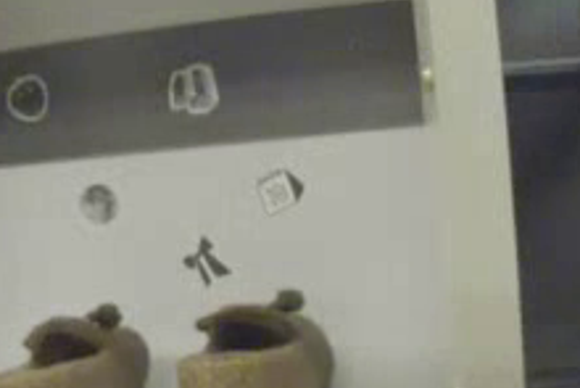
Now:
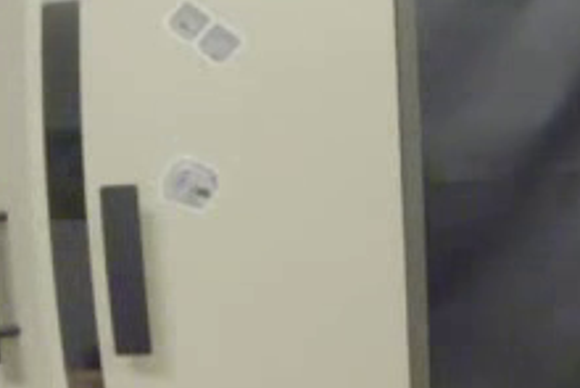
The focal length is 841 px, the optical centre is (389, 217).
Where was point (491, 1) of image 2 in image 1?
out of view
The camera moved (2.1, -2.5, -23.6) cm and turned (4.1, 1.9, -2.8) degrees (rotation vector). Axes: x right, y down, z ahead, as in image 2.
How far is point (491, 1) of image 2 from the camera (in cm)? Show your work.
Match in image 1: out of view, so can't triangulate
Depth ~ 122.5 cm
